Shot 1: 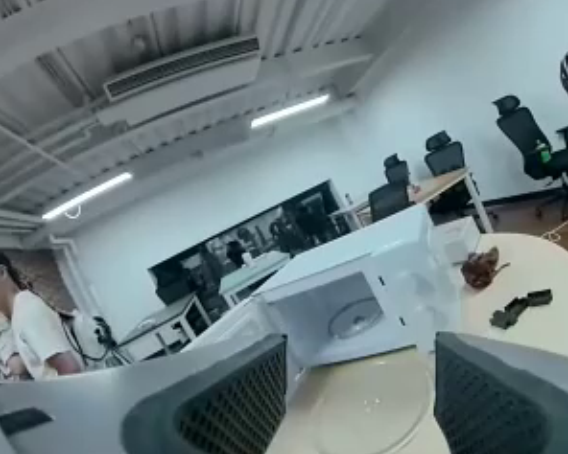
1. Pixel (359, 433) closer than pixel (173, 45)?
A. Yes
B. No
A.
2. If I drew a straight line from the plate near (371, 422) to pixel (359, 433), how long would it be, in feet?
0.1 ft.
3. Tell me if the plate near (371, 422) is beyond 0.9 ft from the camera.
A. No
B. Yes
B.
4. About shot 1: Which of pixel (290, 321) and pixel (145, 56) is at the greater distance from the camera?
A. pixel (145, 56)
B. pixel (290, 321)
A.
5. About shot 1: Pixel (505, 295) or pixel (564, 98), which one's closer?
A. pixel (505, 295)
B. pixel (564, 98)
A.
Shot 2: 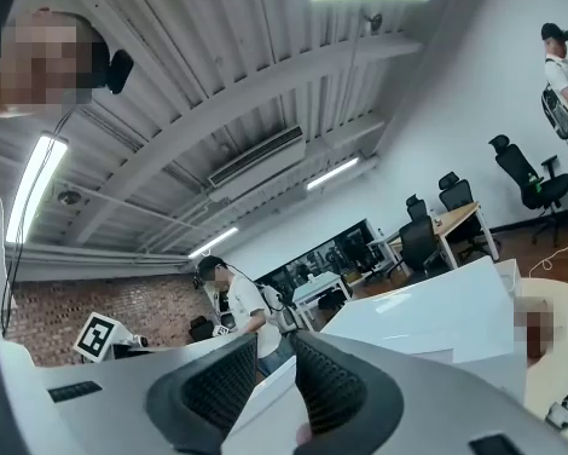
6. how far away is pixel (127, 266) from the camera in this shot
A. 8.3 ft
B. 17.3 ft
A.
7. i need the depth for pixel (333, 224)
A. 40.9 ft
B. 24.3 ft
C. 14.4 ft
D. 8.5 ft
C.
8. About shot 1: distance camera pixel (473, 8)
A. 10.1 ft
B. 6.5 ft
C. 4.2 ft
B.
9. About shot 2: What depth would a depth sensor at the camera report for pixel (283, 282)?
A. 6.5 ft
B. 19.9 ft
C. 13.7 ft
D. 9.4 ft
C.
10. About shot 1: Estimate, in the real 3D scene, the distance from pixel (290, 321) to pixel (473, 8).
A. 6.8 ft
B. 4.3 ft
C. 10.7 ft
C.
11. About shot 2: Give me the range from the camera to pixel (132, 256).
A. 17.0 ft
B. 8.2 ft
B.
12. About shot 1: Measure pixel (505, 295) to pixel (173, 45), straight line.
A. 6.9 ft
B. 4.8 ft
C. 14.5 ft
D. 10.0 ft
D.
